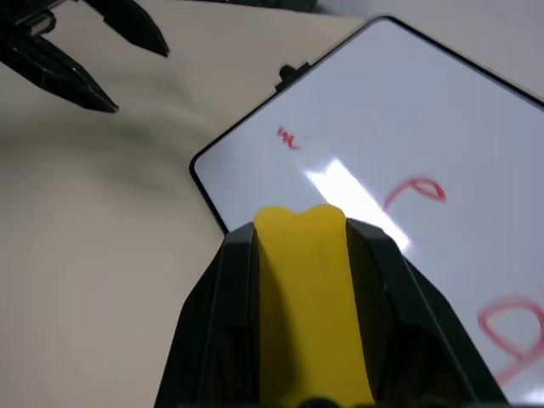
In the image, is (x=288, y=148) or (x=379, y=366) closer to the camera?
(x=379, y=366)

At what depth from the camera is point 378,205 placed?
0.642 feet

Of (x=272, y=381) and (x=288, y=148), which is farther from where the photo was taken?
(x=288, y=148)

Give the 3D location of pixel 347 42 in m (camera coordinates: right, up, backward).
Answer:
(0.060, 0.122, -0.251)

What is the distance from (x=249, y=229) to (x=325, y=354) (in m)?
0.038

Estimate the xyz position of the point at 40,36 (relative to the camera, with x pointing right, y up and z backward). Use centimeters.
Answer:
(-12.7, 9.4, -18.5)

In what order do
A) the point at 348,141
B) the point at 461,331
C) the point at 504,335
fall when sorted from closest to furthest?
the point at 461,331 → the point at 504,335 → the point at 348,141

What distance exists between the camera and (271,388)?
80mm

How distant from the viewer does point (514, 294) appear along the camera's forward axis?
0.521 feet

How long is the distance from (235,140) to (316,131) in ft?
0.197

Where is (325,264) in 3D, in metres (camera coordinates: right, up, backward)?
(0.016, -0.017, -0.092)

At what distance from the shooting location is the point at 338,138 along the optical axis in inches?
8.75

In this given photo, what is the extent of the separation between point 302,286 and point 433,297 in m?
0.034

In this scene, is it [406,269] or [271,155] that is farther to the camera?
[271,155]

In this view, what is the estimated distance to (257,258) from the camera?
89 mm

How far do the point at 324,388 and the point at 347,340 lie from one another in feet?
0.041

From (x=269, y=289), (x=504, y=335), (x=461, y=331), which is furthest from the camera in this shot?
(x=504, y=335)

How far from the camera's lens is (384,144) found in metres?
0.210

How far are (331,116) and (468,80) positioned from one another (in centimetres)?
8.7

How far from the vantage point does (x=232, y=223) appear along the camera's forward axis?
0.221m

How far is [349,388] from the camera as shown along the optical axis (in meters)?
0.078

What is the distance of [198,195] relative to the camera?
24.5 cm

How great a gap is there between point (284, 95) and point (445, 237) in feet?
0.485
